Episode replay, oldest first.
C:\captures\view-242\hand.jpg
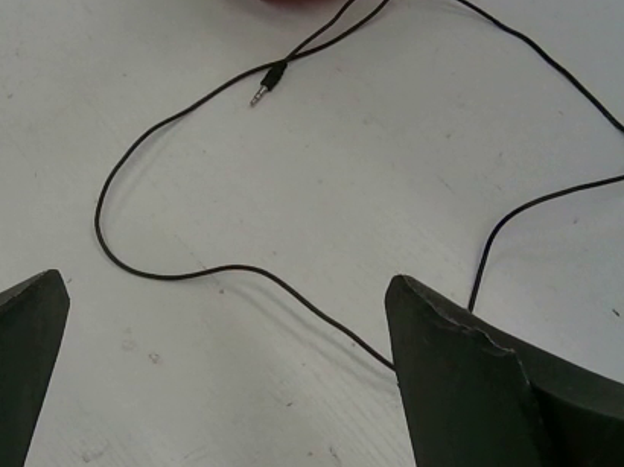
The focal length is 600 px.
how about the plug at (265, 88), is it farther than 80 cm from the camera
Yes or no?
no
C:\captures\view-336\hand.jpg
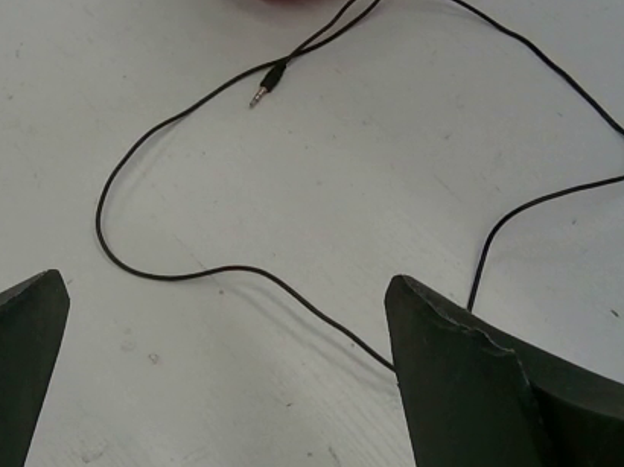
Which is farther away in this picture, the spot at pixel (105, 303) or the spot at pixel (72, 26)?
the spot at pixel (72, 26)
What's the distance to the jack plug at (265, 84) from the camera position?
35.9 cm
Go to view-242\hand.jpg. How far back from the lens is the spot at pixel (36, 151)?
33.6 cm
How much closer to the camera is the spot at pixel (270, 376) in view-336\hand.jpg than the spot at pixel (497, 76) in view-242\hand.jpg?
7.3 cm
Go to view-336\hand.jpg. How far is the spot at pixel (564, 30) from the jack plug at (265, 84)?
19.1 cm
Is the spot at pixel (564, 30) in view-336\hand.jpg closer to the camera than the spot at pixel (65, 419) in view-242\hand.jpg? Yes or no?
no
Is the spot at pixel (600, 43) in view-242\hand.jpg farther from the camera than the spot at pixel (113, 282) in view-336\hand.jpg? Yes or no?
yes
